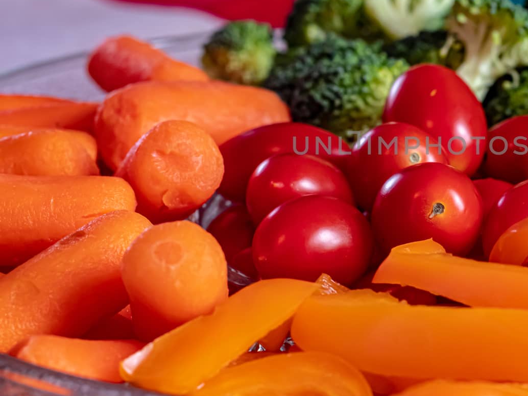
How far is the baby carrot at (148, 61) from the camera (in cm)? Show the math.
Endpoints: (95, 83), (204, 72)
Physical span ≈ 2.5 cm
Span in the image = √((204 - 95)² + (83 - 72)²) = 110 px
Focal length ≈ 1840 px
Distance = focal length × physical span / span in the image = 1840 × 2.5 / 110 = 41.8 cm
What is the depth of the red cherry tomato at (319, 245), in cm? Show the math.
Endpoints: (252, 242), (373, 243)
Physical span ≈ 2.2 cm
Span in the image = √((373 - 252)² + (243 - 242)²) = 121 px
Distance = focal length × physical span / span in the image = 1840 × 2.2 / 121 = 33.5 cm
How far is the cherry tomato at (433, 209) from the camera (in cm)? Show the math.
Endpoints: (370, 212), (483, 212)
Physical span ≈ 2.1 cm
Span in the image = 483 - 370 = 113 px
Distance = focal length × physical span / span in the image = 1840 × 2.1 / 113 = 34.2 cm
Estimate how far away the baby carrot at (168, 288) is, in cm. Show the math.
Endpoints: (128, 296), (222, 249)
Physical span ≈ 1.7 cm
Span in the image = √((222 - 128)² + (296 - 249)²) = 105 px
Distance = focal length × physical span / span in the image = 1840 × 1.7 / 105 = 29.8 cm
